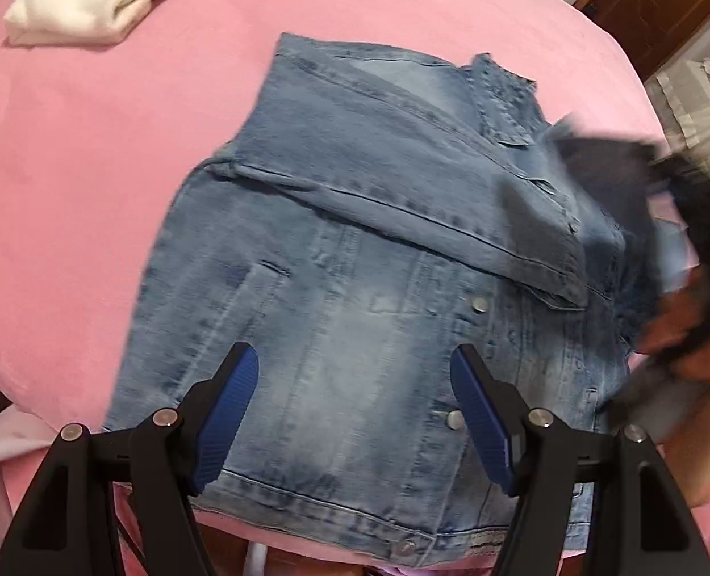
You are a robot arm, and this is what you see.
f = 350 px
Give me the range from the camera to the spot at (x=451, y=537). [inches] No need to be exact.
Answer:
9
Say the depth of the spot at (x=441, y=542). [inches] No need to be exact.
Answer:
9
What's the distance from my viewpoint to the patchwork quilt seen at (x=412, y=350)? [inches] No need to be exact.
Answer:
no patchwork quilt in view
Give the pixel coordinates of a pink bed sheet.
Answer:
(x=80, y=149)
